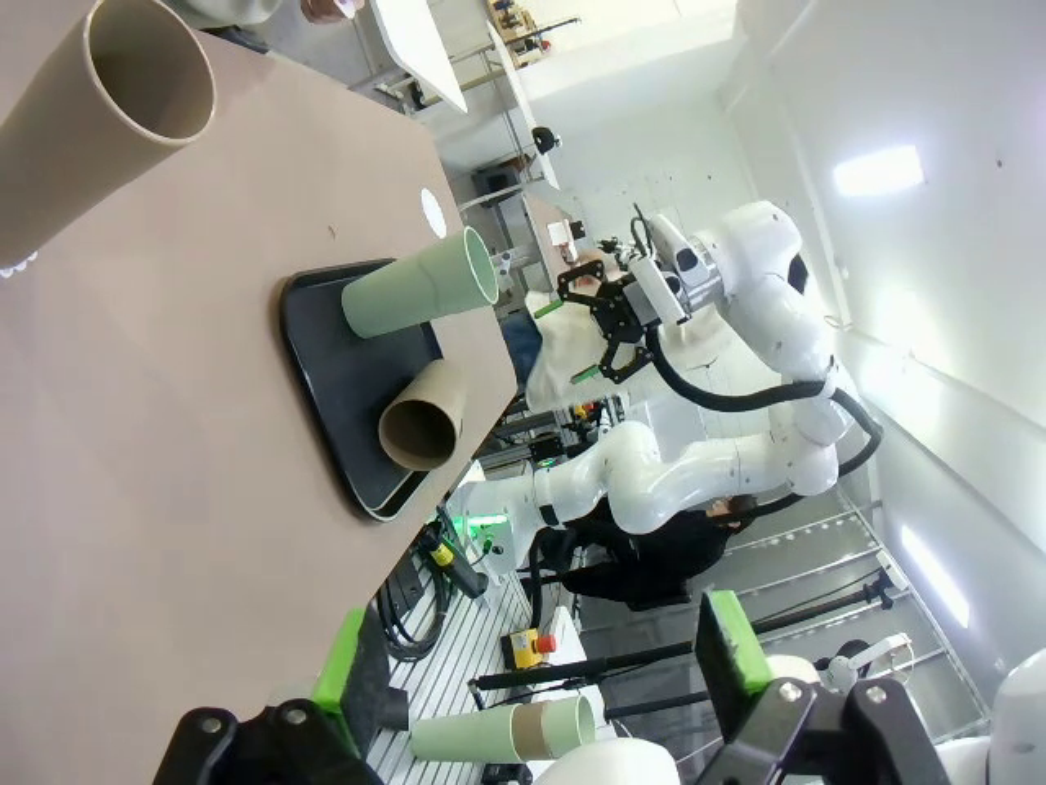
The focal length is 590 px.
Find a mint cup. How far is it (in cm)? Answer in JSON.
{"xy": [448, 278], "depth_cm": 58.3}
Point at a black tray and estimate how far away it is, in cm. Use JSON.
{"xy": [350, 376], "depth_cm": 61.0}
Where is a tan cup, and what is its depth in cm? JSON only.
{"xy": [121, 66], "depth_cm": 21.7}
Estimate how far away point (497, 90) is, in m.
3.723
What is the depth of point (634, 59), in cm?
349.9
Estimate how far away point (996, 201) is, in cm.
161.8
